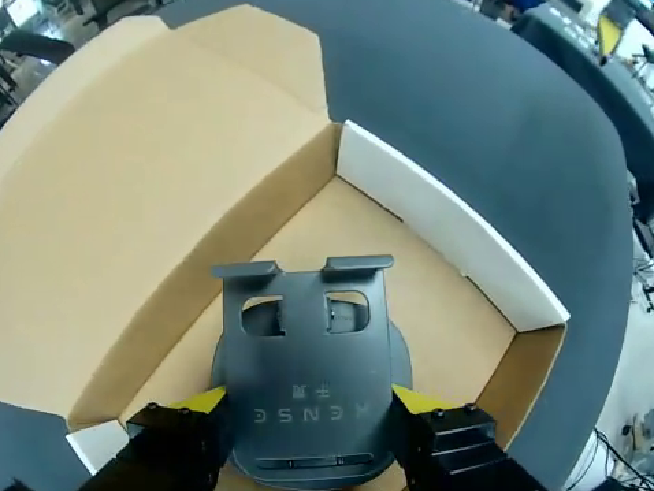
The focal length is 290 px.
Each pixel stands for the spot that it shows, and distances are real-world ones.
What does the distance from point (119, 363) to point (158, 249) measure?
0.181 feet

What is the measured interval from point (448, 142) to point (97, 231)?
21.5 centimetres

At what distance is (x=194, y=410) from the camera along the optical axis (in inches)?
2.99

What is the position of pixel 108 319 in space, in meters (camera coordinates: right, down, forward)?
(-0.091, 0.027, 0.092)

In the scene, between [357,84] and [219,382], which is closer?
[219,382]

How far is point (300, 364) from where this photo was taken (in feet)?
0.321

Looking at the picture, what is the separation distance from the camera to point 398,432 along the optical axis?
86 millimetres

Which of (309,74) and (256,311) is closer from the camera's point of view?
(256,311)

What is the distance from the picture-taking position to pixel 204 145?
116mm

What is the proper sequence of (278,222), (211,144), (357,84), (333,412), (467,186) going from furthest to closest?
(357,84), (467,186), (278,222), (211,144), (333,412)

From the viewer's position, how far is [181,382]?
4.73 inches

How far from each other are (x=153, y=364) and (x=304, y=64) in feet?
0.573

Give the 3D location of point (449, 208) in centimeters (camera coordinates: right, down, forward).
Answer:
(5.6, -1.8, 12.4)

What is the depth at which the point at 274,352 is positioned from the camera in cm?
9.9

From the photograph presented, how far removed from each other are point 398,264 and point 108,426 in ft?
0.591

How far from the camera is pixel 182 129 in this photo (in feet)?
0.380

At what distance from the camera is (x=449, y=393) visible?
12.6 cm

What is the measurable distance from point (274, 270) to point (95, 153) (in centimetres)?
11.3

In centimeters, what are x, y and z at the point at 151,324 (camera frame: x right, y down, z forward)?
(-7.6, 3.2, 10.4)

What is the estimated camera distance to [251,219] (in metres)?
0.127

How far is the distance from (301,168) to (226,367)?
0.094 meters

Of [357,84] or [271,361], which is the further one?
[357,84]

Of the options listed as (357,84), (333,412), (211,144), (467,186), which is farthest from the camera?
(357,84)
